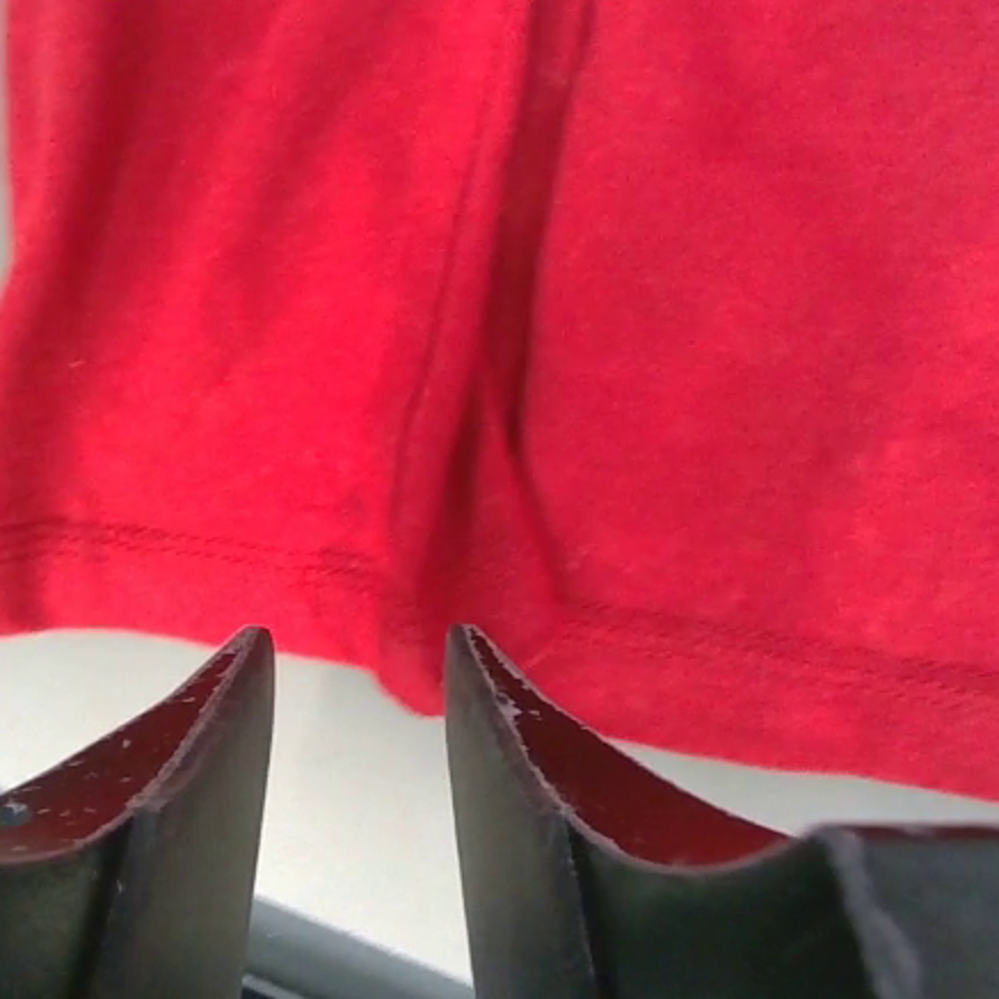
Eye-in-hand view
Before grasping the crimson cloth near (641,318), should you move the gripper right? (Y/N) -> Y
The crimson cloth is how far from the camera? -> 0.163 metres
